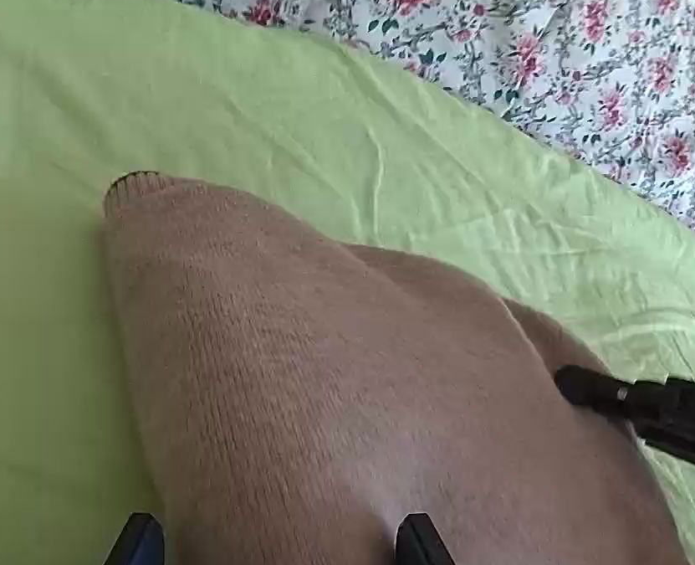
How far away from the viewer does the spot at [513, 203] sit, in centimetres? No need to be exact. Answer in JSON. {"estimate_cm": 45}
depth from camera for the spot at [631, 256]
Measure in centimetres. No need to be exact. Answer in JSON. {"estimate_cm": 52}
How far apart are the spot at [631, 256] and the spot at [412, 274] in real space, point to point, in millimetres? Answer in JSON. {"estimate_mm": 409}
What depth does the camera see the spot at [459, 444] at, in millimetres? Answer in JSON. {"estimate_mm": 157}
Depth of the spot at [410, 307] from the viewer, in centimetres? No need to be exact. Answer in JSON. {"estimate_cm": 21}
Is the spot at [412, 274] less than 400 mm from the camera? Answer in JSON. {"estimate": true}
